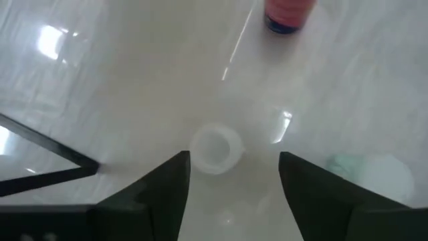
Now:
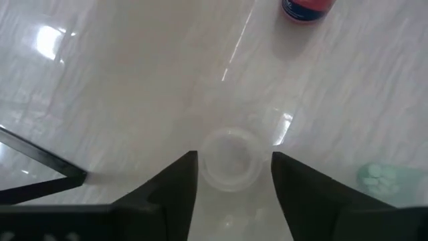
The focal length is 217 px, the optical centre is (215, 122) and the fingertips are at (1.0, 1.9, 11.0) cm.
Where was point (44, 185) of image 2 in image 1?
[62, 173]
